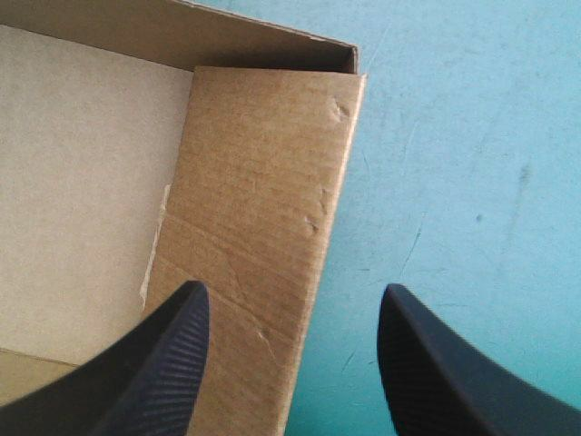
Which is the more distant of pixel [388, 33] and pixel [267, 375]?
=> Pixel [388, 33]
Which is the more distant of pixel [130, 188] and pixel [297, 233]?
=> Pixel [130, 188]
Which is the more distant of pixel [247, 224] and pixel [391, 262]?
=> Pixel [391, 262]
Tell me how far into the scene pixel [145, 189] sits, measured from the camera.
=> Approximately 25.6 cm
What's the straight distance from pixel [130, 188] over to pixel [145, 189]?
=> Approximately 0.9 cm
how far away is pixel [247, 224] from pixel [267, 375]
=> Approximately 5.7 cm
